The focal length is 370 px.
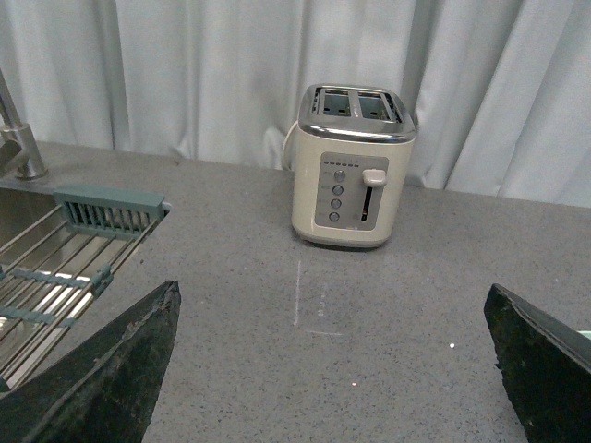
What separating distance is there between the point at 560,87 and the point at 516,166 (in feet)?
0.471

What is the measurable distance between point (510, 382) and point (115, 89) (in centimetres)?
83.5

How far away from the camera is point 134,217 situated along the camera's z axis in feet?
2.098

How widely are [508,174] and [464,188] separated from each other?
81 mm

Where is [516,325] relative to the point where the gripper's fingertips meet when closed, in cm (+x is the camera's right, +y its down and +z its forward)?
(4.2, 0.5, -1.6)

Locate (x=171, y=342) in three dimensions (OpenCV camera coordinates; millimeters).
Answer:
(-32, 30, 94)

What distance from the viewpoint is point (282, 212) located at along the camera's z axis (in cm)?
62.0

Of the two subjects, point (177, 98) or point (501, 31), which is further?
point (177, 98)

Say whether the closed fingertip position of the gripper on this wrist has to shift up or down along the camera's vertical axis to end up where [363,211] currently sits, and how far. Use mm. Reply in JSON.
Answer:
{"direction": "up", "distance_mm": 38}

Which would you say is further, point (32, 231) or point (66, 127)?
point (66, 127)

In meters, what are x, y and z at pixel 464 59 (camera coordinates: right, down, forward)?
(0.271, -0.269, 0.587)

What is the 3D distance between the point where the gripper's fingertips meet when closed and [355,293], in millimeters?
379

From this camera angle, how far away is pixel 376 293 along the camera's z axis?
469 mm

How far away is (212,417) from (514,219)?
591 millimetres

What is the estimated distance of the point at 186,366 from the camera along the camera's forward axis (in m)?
0.366

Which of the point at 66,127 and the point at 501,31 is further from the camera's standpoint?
the point at 66,127

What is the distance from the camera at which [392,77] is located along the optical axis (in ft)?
2.014

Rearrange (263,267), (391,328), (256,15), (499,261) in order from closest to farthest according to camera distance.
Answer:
(391,328) < (263,267) < (499,261) < (256,15)

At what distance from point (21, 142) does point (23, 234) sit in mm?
163

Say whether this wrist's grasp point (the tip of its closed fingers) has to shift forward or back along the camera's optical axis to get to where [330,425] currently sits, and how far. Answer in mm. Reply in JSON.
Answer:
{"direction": "forward", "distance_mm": 224}

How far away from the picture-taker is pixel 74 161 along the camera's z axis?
2.457 feet

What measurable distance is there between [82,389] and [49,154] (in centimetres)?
87.1

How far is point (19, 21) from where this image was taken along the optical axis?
0.672 metres

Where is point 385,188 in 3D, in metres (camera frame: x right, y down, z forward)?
(0.115, -0.049, 0.471)

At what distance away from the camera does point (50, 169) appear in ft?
2.336

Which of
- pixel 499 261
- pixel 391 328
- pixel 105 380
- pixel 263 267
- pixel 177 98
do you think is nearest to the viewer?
pixel 105 380

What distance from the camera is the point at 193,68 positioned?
2.236 ft
